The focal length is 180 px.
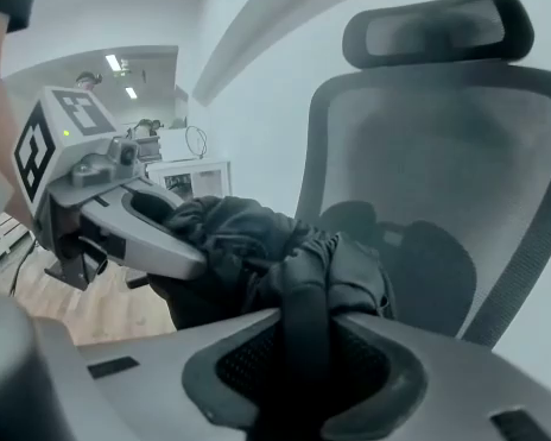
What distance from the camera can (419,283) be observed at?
0.206 metres

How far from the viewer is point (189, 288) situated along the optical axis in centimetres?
14.6

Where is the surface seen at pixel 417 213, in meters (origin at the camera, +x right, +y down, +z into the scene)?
(0.210, -0.010, 0.215)

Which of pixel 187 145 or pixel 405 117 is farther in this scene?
pixel 187 145

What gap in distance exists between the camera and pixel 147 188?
0.181 m

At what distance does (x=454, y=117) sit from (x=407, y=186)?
129 mm

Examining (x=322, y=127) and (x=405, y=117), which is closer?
(x=405, y=117)

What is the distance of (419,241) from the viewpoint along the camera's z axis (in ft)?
0.689

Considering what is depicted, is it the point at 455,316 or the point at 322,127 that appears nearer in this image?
the point at 455,316

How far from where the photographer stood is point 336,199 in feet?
1.170

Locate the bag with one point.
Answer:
[244,238]

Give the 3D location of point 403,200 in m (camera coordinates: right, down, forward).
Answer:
(0.199, -0.031, 0.236)

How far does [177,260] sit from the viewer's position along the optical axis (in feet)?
0.407

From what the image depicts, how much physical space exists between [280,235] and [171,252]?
87 mm

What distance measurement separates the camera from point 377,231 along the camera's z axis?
27.3 centimetres

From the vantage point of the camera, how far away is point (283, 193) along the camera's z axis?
74.0 centimetres

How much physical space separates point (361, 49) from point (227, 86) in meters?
1.124

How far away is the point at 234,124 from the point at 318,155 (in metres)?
0.876
